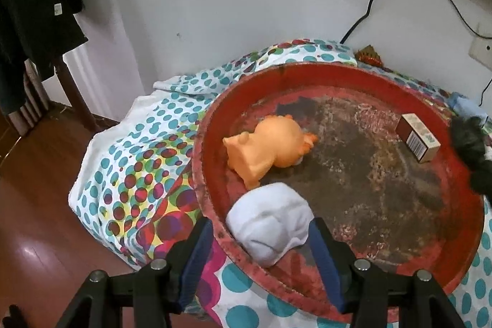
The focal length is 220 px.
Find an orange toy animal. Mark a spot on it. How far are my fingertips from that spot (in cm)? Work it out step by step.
Where the fingertips would meet: pixel (259, 219), depth ~ 13.1 cm
Orange toy animal: pixel (278, 142), depth ~ 19.0 cm
Ahead = object depth - fingertip depth = 19.0 - 13.1 = 5.9 cm
Right of the fingertips ~ 1.6 cm
Down from the fingertips ~ -5.2 cm
Straight-line distance = sqrt(ahead**2 + right**2 + down**2) = sqrt(5.9**2 + 1.6**2 + (-5.2)**2) = 8.0 cm
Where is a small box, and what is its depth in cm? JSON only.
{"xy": [411, 130], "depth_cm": 22.5}
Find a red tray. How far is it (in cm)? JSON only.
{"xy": [406, 214], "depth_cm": 18.2}
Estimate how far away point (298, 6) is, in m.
0.38
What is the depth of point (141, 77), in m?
0.72
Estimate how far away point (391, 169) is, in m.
0.22
